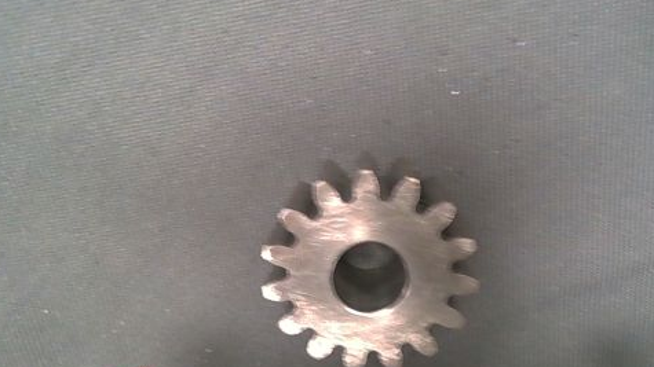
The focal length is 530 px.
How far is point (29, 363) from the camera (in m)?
0.14
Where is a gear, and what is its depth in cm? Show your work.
Position in the image: (406, 234)
Edge pixels: (366, 169), (372, 351)
Size in pixels = √((372 − 366)² + (351 − 169)²) = 182 px
True size ≈ 3.9 cm
Depth = focal length × true size / size in pixels = 530 × 3.9 / 182 = 11.4 cm
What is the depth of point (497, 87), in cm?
12.0
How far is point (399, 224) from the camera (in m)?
0.10
